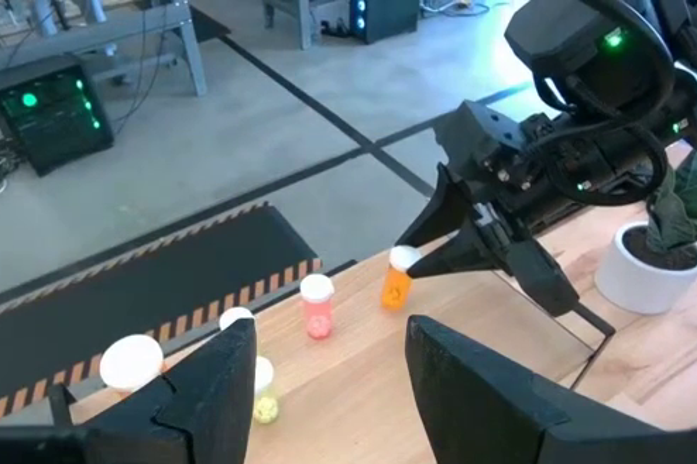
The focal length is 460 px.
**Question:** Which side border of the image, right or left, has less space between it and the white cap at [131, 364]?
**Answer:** left

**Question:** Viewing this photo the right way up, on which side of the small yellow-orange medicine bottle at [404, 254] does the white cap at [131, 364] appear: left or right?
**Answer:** left

